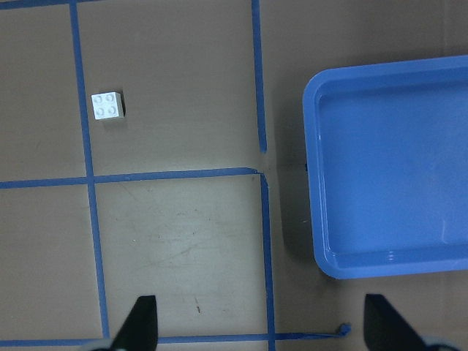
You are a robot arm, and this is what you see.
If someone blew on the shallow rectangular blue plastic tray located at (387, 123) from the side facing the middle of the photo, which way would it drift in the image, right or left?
right
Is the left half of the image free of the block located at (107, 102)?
no
